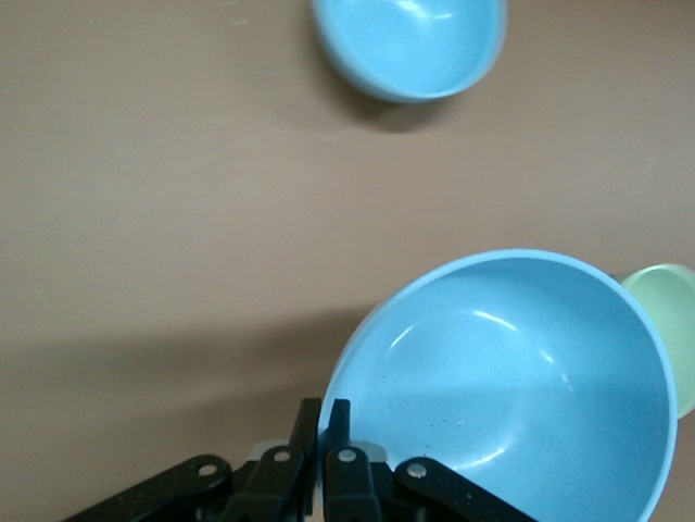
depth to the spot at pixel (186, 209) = 27.8 cm
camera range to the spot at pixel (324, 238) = 30.7 cm
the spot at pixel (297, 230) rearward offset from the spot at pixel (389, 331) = 12.3 cm
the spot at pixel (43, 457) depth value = 25.5 cm
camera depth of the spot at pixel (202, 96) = 28.0 cm
